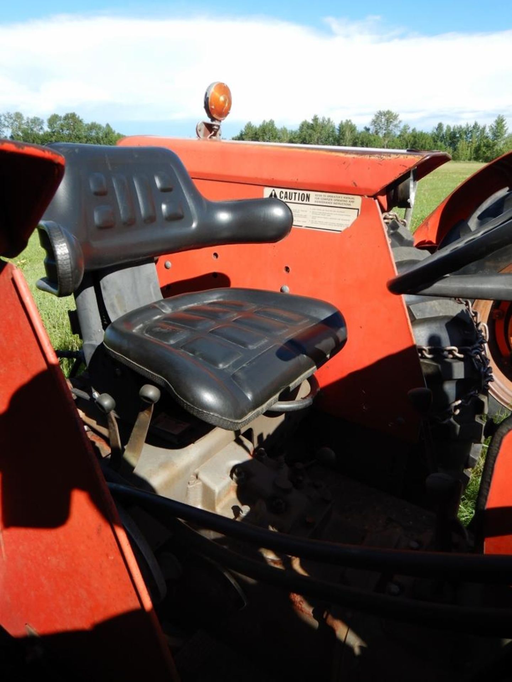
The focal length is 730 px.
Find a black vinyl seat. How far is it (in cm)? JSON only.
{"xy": [182, 329], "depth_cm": 140.3}
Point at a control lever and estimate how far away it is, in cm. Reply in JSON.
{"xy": [141, 424], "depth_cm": 129.8}
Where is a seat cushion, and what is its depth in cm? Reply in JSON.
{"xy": [227, 348], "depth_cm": 132.5}
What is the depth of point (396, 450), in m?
1.54
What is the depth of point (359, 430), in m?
1.58
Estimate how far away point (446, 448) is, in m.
1.56
